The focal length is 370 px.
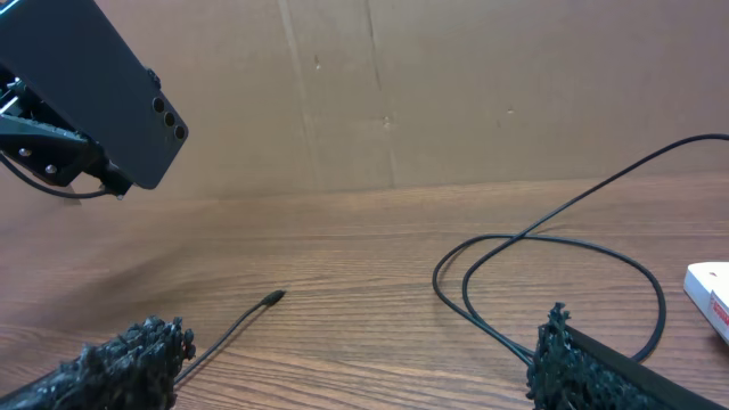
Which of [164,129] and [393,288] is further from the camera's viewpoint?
[393,288]

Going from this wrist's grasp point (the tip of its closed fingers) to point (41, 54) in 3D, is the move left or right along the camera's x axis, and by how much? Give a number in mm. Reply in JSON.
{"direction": "left", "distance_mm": 200}

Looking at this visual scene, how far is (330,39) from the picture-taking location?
58.3 cm

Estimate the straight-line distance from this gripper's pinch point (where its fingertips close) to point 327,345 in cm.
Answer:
27.6

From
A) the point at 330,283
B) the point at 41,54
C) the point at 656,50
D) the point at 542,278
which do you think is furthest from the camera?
the point at 656,50

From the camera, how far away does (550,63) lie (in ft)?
1.683

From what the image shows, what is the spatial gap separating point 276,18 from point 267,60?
2.72 inches

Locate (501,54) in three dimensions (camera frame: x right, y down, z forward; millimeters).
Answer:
(201, -213, 525)

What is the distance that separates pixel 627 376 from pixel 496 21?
0.546 metres

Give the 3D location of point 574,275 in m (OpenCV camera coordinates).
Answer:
(0.217, 0.073, 0.374)

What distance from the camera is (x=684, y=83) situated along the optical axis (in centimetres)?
48.0

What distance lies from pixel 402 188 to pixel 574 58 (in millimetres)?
317

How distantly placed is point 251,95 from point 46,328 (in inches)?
17.79

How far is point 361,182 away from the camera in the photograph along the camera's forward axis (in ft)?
2.215

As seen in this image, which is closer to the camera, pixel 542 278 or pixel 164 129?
pixel 164 129

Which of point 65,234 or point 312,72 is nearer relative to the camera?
point 312,72

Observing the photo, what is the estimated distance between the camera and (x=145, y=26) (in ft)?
2.181

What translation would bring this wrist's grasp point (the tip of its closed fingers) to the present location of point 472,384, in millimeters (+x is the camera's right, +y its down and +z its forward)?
(86, 106, 191)

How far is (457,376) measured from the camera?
0.294m

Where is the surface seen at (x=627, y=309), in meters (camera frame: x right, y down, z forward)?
(0.235, 0.094, 0.323)

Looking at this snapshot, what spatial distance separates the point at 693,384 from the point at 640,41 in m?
0.422

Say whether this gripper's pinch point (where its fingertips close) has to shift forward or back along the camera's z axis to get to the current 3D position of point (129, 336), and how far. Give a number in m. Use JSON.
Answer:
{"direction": "back", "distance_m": 0.018}

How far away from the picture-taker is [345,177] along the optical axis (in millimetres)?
680

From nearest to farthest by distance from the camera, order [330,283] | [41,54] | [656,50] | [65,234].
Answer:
[41,54], [330,283], [656,50], [65,234]

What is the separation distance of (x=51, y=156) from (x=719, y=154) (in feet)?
2.514

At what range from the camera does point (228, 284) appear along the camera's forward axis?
47.5 centimetres

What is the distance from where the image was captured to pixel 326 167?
26.90 inches
